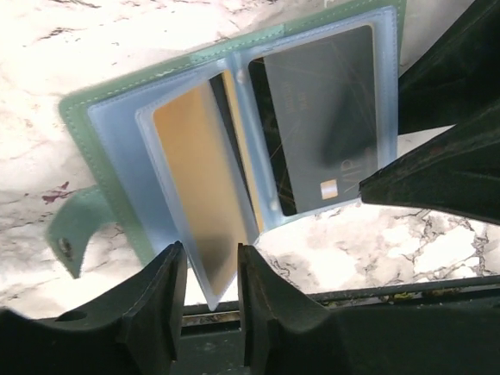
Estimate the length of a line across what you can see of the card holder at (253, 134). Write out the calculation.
Physical span ≈ 14.7 cm
Edge pixels: (113, 211), (396, 114)
Span in pixels = √((396 − 113)² + (211 − 114)²) = 299 px
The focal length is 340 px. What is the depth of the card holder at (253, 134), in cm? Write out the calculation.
Depth = focal length × physical span / span in pixels = 340 × 14.7 / 299 = 16.7 cm
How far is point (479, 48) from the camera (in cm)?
13.6
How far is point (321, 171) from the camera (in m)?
0.175
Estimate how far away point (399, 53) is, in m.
0.173
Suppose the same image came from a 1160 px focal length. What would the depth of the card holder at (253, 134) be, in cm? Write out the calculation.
Depth = focal length × physical span / span in pixels = 1160 × 14.7 / 299 = 57.0 cm
